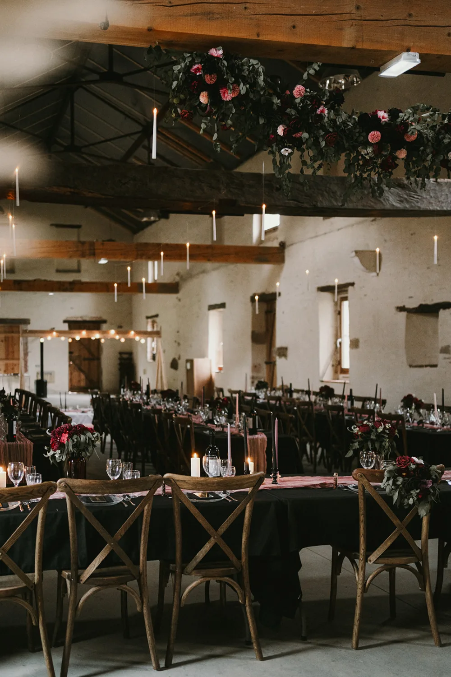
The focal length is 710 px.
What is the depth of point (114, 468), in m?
3.922
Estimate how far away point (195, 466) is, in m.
4.309
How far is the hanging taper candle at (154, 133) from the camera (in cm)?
393.0
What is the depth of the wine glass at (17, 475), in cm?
382.6
